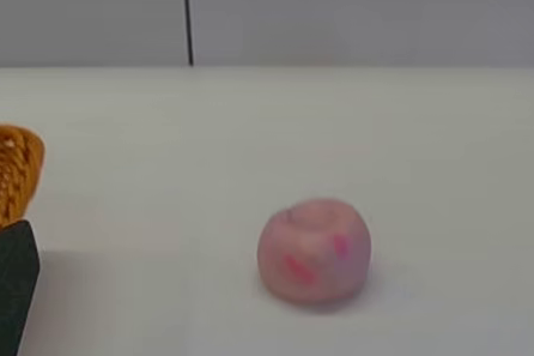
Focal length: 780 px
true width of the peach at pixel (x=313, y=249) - 6.2 cm
